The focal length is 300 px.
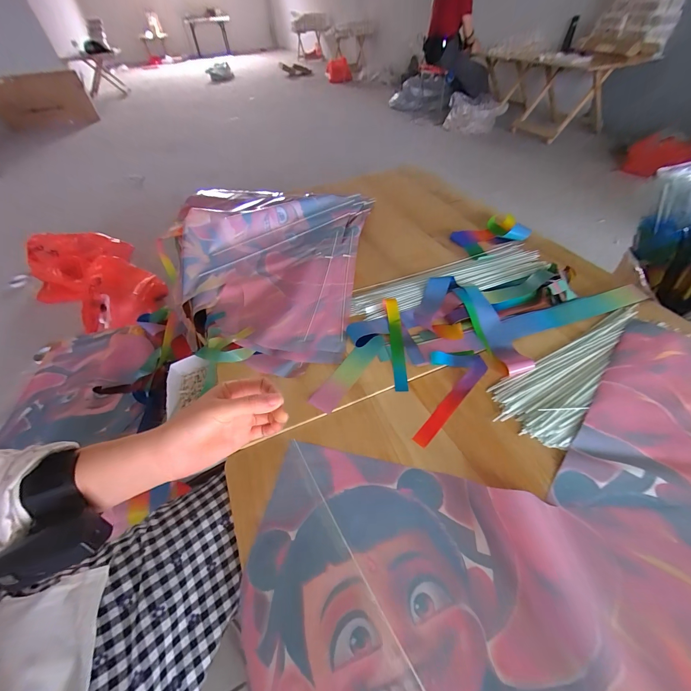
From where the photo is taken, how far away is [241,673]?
60.9 centimetres

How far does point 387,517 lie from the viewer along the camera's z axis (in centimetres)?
34.6

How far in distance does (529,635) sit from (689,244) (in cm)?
86.5

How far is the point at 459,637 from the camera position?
0.279 m

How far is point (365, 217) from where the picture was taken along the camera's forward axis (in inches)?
30.90

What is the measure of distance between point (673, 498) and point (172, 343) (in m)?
0.925

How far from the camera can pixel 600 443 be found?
0.384 meters

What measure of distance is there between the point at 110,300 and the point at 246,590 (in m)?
1.467

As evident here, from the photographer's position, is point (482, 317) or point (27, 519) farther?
point (482, 317)

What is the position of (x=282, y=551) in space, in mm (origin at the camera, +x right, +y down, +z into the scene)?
(-69, 226, 329)

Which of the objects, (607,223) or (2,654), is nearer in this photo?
(2,654)

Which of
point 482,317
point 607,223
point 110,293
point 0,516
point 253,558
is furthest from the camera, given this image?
point 607,223

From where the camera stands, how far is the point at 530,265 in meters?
0.618

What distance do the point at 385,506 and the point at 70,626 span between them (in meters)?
0.318

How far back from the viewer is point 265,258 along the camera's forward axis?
0.680m

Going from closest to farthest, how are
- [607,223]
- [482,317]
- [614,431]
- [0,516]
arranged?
[0,516] < [614,431] < [482,317] < [607,223]

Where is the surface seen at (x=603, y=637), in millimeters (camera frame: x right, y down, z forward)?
(232, 262, 269)

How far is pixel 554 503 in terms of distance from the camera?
345 millimetres

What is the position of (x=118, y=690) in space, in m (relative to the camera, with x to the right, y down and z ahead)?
(-0.202, 0.308, 0.267)

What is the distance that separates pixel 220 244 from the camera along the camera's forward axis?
26.85 inches

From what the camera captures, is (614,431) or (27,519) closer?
(27,519)

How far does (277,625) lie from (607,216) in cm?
212.7

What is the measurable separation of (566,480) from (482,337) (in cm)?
23.0
